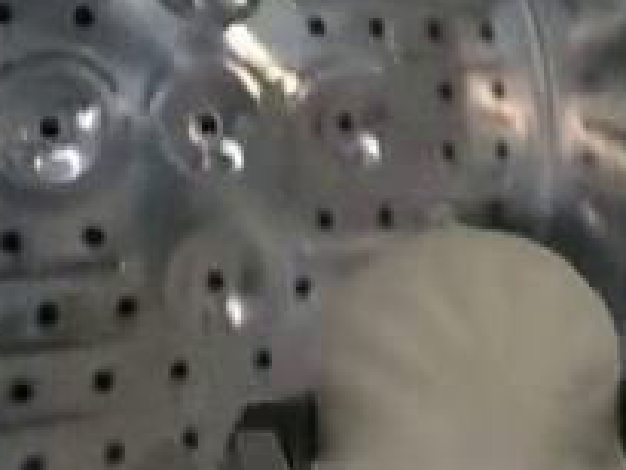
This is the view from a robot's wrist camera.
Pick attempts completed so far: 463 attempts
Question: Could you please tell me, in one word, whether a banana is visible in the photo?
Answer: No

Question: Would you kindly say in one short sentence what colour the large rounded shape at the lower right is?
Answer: It is a pale beige colour.

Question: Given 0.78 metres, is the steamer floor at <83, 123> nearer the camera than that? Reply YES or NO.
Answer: YES

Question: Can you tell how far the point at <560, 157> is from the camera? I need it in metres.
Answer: 0.382 metres

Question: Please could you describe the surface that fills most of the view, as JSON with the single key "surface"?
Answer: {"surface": "shiny grey metal with small dark holes"}

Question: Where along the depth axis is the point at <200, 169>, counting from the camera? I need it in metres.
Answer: 0.338 metres

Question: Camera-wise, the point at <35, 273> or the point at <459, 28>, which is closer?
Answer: The point at <35, 273>

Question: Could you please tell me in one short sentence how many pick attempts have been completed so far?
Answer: So far, 463 attempts have been completed.

